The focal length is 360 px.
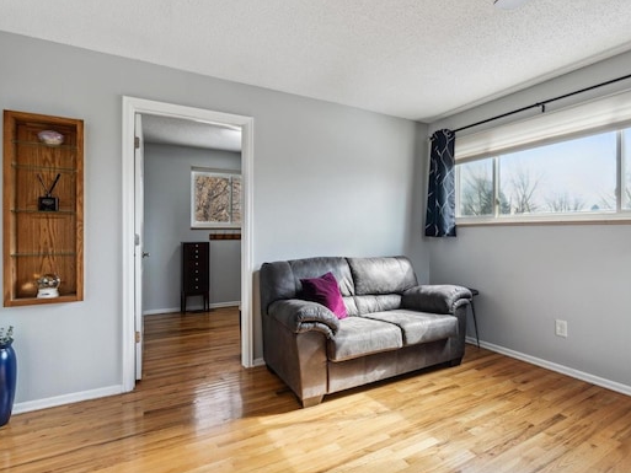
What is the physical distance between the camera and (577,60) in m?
2.62

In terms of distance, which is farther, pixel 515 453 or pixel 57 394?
pixel 57 394

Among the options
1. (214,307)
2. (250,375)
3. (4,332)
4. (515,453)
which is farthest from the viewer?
(214,307)

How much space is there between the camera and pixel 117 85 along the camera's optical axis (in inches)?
107

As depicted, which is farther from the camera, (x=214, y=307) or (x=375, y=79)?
(x=214, y=307)

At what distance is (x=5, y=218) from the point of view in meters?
2.35

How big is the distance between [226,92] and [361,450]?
280cm

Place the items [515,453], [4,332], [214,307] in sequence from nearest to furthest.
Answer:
1. [515,453]
2. [4,332]
3. [214,307]

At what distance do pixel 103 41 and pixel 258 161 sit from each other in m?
1.32

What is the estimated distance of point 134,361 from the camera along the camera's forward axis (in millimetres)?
2799

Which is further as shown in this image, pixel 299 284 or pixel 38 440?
pixel 299 284

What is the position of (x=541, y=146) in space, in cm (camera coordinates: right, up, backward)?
(200, 79, -307)

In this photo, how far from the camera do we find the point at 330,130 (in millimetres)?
3554

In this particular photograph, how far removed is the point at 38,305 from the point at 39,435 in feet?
2.59

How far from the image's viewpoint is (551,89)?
9.60 feet

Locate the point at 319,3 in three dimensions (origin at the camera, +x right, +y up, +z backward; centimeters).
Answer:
(3, 132, -205)

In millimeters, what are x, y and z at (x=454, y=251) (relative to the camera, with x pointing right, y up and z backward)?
(1522, -161, -3854)

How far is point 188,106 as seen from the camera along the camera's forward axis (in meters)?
2.93

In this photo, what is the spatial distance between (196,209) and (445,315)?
409 centimetres

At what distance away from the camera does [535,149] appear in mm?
3143

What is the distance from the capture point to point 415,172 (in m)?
4.12

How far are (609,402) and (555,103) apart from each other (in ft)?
7.56

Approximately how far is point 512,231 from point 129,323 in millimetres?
3286
